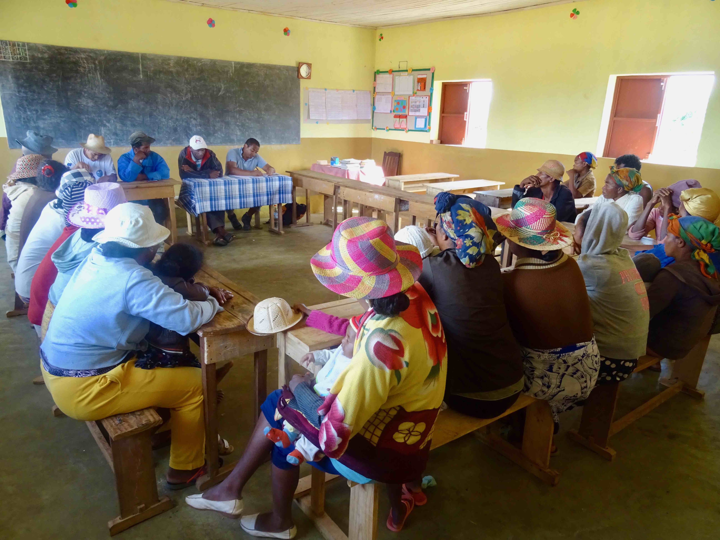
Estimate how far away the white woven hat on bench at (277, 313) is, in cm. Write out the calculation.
Opposite edges: (246, 327), (302, 314)
Actual size ≈ 20.5 cm
Size in pixels = √((302 - 246)² + (327 - 314)²) = 57 px
Focal length ≈ 480 px
Distance = focal length × actual size / size in pixels = 480 × 20.5 / 57 = 172.6 cm
